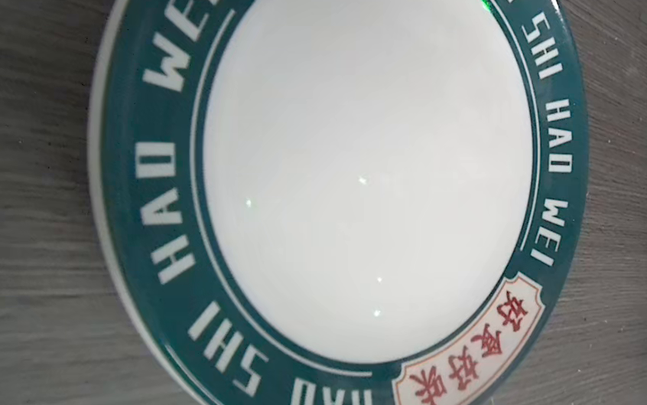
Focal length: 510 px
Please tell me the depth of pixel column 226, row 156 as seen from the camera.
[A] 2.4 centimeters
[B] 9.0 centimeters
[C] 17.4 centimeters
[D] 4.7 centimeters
C
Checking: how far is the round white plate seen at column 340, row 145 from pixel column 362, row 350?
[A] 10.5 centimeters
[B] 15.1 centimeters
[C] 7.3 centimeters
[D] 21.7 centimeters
C
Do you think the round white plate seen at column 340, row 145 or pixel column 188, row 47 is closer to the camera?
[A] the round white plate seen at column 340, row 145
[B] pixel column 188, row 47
B
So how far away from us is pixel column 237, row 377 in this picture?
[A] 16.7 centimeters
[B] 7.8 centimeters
A
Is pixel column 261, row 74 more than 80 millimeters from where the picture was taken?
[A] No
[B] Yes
B
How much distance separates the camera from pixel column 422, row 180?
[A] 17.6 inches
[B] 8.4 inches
B
